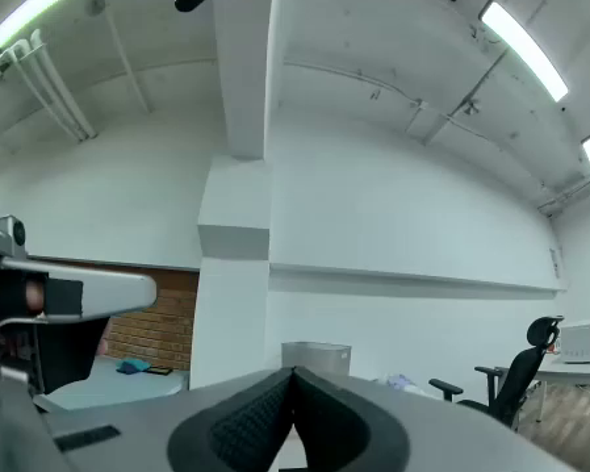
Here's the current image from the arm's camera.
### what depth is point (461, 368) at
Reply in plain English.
Point (461, 368) is at a depth of 3.8 ft.

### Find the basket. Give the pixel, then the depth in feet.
(316, 360), 2.8 ft

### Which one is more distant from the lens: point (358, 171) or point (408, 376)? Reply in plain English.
Of point (358, 171) and point (408, 376), the more distant from the viewpoint is point (358, 171).

